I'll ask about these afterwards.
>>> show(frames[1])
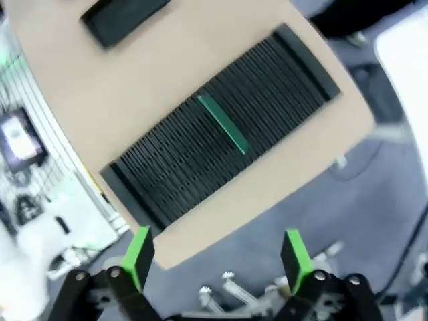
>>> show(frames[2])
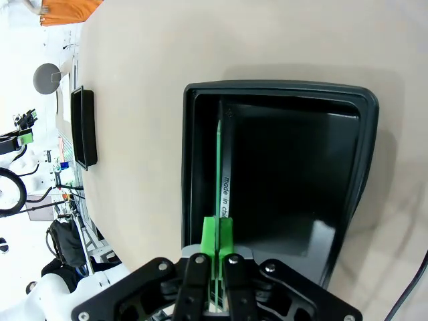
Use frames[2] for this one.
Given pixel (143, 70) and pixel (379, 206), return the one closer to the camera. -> Pixel (379, 206), by the look of it.
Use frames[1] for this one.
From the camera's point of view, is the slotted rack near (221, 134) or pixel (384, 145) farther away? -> Pixel (384, 145) lies farther out.
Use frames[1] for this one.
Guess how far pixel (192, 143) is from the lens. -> Its depth is about 460 millimeters.
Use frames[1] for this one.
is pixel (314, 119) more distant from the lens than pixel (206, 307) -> no
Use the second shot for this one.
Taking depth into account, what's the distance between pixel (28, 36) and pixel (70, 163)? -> Roughly 1962 millimeters.
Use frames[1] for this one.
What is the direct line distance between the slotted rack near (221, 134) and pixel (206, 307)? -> The distance is about 1428 millimeters.
